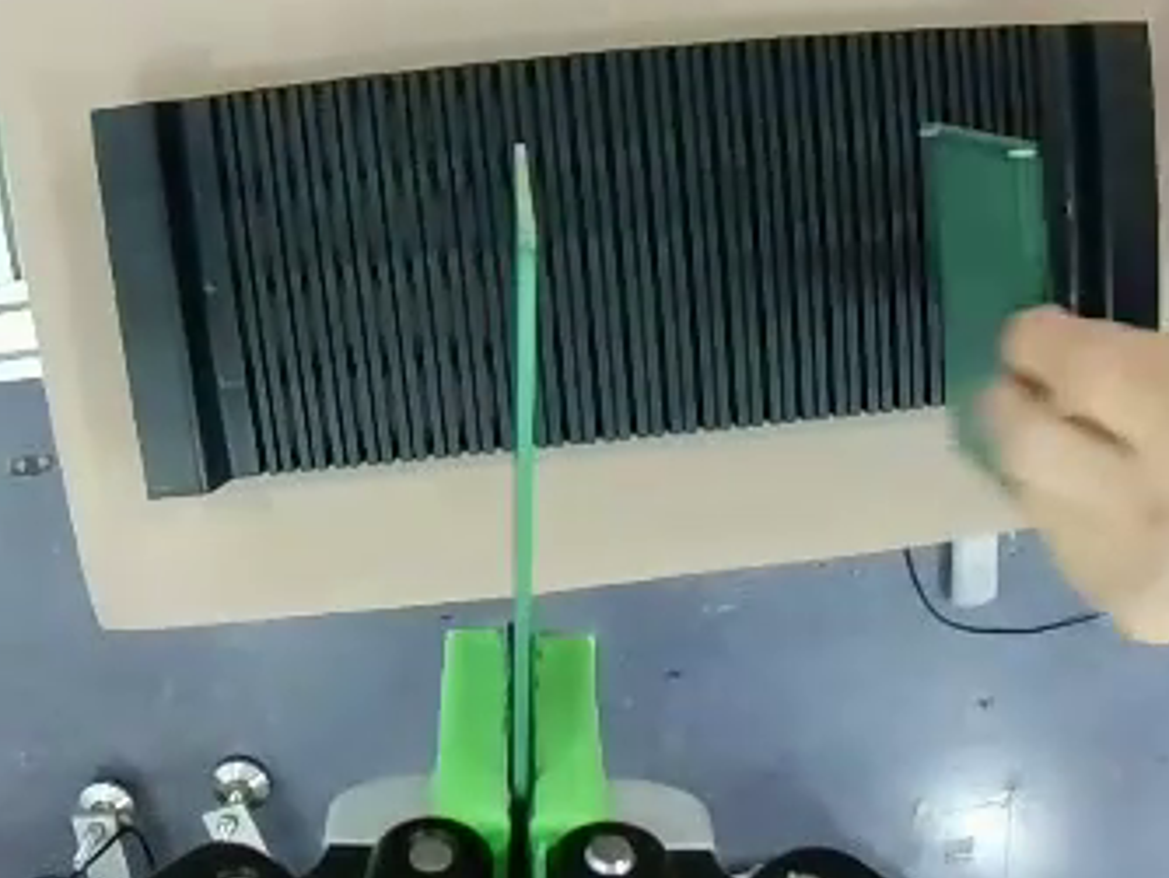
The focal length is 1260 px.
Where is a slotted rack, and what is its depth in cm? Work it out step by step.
Pixel: (603, 292)
Endpoints: (615, 50), (660, 436)
Size in the image = √((660 − 615)² + (436 − 50)²) = 389 px
True size ≈ 17.7 cm
Depth = focal length × true size / size in the image = 1260 × 17.7 / 389 = 57.3 cm
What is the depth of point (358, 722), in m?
1.618
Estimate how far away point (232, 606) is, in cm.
61.9
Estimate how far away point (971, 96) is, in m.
0.551
